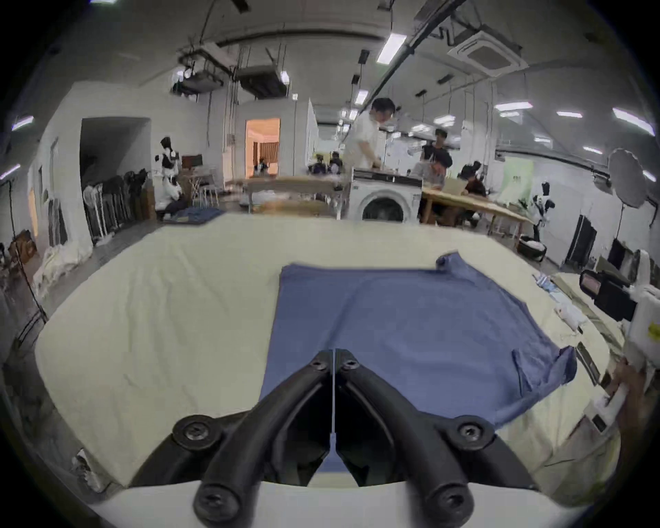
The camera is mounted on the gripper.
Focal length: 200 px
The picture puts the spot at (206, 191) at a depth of three hundred fifty-three centimetres.
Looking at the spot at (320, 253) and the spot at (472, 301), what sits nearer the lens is the spot at (472, 301).
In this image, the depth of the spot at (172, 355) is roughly twenty-three centimetres.
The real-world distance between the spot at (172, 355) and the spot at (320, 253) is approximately forty-seven centimetres.
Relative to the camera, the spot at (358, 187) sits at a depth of one hundred thirty-eight centimetres.
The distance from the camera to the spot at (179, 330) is twenty-seven centimetres.
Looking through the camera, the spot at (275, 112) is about four hundred sixty-eight centimetres away.
